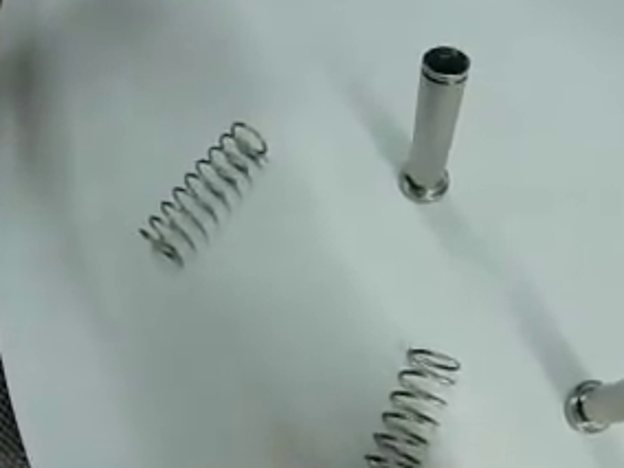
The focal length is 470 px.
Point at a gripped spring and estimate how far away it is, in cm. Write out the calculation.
Location: (407, 411)
Endpoints: (377, 428), (427, 452)
Size in the image = √((427 - 377)² + (452 - 428)²) = 55 px
Real size ≈ 1.6 cm
Depth = focal length × real size / size in the image = 470 × 1.6 / 55 = 13.7 cm
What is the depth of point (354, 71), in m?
0.176
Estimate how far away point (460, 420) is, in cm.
13.0
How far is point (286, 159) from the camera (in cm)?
16.1
